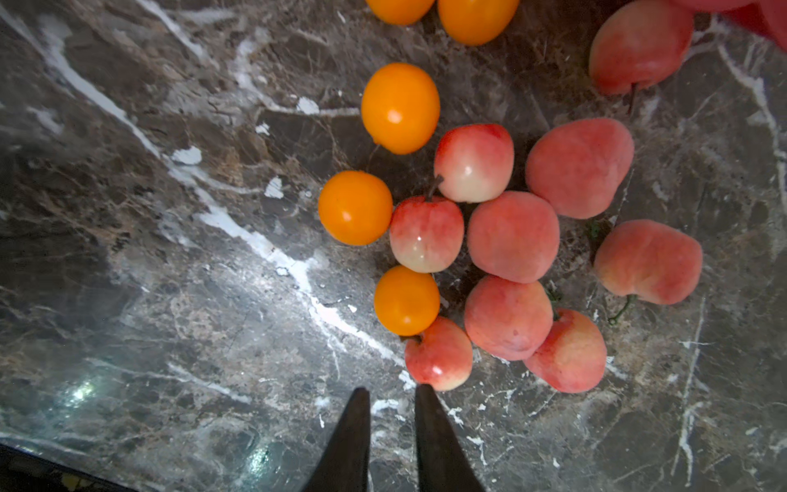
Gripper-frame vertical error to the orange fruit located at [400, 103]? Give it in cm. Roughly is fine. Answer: It's 9 centimetres up in the gripper's frame.
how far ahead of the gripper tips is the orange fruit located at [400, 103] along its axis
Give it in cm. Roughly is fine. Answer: 5 centimetres more.
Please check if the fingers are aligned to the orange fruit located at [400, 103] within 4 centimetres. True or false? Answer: False.
